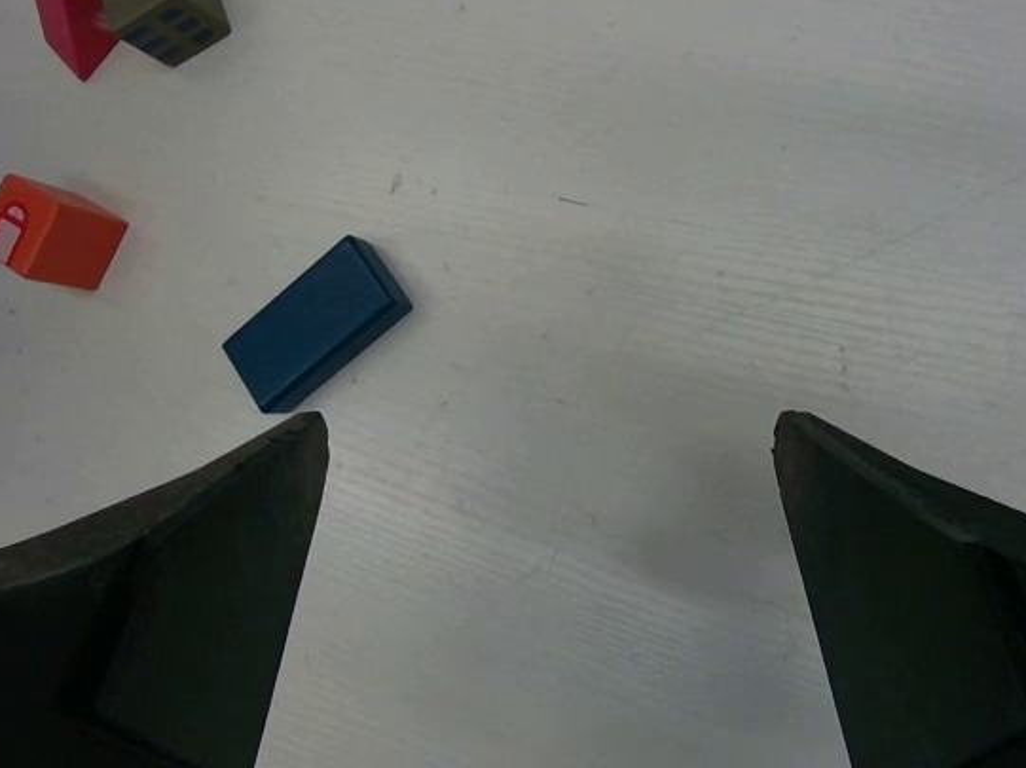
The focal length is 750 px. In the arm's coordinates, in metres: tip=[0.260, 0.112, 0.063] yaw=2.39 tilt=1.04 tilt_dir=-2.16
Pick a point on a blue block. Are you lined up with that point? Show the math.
Blue block: at (319, 325)
Spot straight below the gripper: (624, 420)
Error right in the image: about -0.095 m
Error up in the image: about 0.029 m
Image right, in the arm's axes = (cos(yaw), sin(yaw)) = (cos(2.39), sin(2.39)) = (-0.731, 0.683)
Image up, in the arm's axes = (-sin(yaw), cos(yaw)) = (-0.683, -0.731)
Move = error right * image right + error up * image up = -0.095 * (-0.731, 0.683) + 0.029 * (-0.683, -0.731) = (0.050, -0.086) m
Target = tip + move = (0.260, 0.112) + (0.050, -0.086) = (0.310, 0.026) m
Distance to move = sqrt(0.050^2 + (-0.086)^2) = 0.099 m
Lined up (within 0.02 m)? 0.099 >= 0.02, so no
